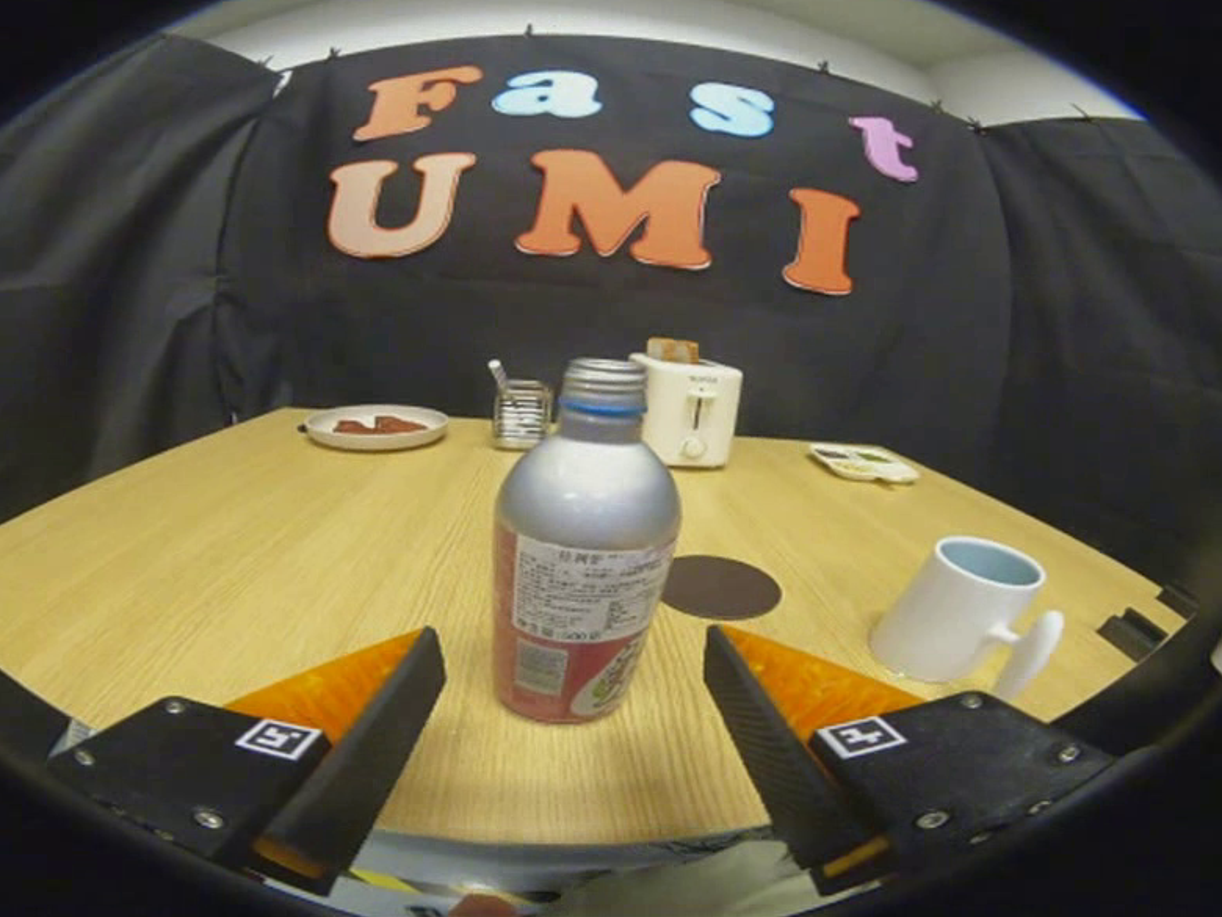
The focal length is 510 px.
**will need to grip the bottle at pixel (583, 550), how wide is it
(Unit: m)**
0.058 m

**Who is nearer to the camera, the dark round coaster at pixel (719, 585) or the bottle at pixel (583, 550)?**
The bottle

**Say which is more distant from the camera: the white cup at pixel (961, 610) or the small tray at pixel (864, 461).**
The small tray

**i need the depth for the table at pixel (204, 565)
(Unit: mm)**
286 mm

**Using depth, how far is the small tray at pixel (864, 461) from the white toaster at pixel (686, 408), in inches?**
12.2 in

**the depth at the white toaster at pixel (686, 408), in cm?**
57.0 cm

